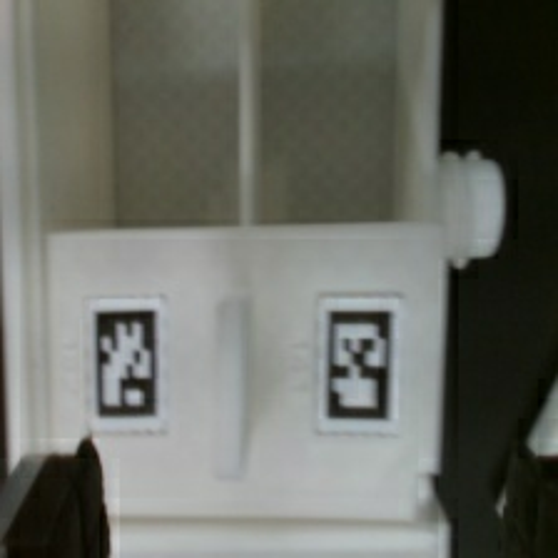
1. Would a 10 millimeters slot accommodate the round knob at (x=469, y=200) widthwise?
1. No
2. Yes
1
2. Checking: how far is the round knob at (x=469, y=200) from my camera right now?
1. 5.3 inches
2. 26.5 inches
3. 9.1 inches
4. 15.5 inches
1
